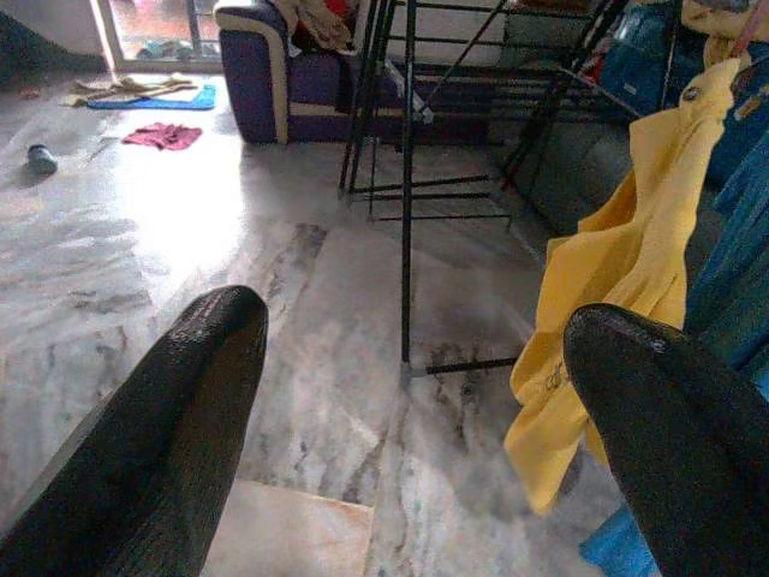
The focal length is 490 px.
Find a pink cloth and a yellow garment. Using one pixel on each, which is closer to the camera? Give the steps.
Pink cloth: at (172, 137), depth ≈ 182.8 cm
Yellow garment: at (623, 259), depth ≈ 42.0 cm
Comparison: 42.0 < 182.8
Answer: yellow garment
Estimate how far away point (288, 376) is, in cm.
102.7
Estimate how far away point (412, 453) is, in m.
0.919
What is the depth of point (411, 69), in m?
0.838
